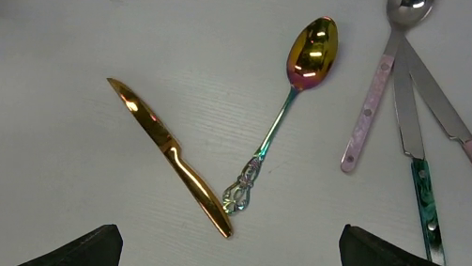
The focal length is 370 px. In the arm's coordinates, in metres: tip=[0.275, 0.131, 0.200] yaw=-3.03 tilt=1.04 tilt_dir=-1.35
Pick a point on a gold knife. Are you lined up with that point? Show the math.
Gold knife: at (138, 107)
Where the gripper would land if it went straight down: (269, 240)
Offset right in the image ≈ -0.133 m
Offset up in the image ≈ 0.137 m
Image right, in the arm's axes = (cos(yaw), sin(yaw)) = (cos(-3.03), sin(-3.03)) = (-0.994, -0.111)
Image up, in the arm's axes = (-sin(yaw), cos(yaw)) = (0.111, -0.994)
Move = offset right × image right + offset up × image up = -0.133 × (-0.994, -0.111) + 0.137 × (0.111, -0.994) = (0.147, -0.121) m
New position = tip + move = (0.275, 0.131) + (0.147, -0.121) = (0.422, 0.010) m
Length of the move = √(0.147² + (-0.121)²) = 0.190 m
Lined up (within 0.02 m)? 0.190 ≥ 0.02, so no
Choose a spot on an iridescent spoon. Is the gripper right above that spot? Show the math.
Iridescent spoon: at (312, 54)
Where the gripper would land if it went straight down: (269, 240)
Offset right in the image ≈ 0.045 m
Offset up in the image ≈ 0.167 m
Image right, in the arm's axes = (cos(yaw), sin(yaw)) = (cos(-3.03), sin(-3.03)) = (-0.994, -0.111)
Image up, in the arm's axes = (-sin(yaw), cos(yaw)) = (0.111, -0.994)
Move = offset right × image right + offset up × image up = 0.045 × (-0.994, -0.111) + 0.167 × (0.111, -0.994) = (-0.026, -0.171) m
New position = tip + move = (0.275, 0.131) + (-0.026, -0.171) = (0.249, -0.040) m
Length of the move = √((-0.026)² + (-0.171)²) = 0.173 m
Lined up (within 0.02 m)? 0.173 ≥ 0.02, so no
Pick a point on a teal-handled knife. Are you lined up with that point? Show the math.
Teal-handled knife: at (406, 113)
Where the gripper would land if it went straight down: (269, 240)
Offset right in the image ≈ 0.127 m
Offset up in the image ≈ 0.114 m
Image right, in the arm's axes = (cos(yaw), sin(yaw)) = (cos(-3.03), sin(-3.03)) = (-0.994, -0.111)
Image up, in the arm's axes = (-sin(yaw), cos(yaw)) = (0.111, -0.994)
Move = offset right × image right + offset up × image up = 0.127 × (-0.994, -0.111) + 0.114 × (0.111, -0.994) = (-0.114, -0.127) m
New position = tip + move = (0.275, 0.131) + (-0.114, -0.127) = (0.161, 0.004) m
Length of the move = √((-0.114)² + (-0.127)²) = 0.171 m
Lined up (within 0.02 m)? 0.171 ≥ 0.02, so no
